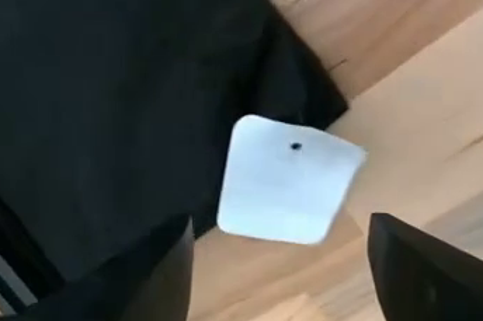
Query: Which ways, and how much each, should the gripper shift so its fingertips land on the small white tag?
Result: 3 millimetres to the right / 1 millimetre up / 30 millimetres forward
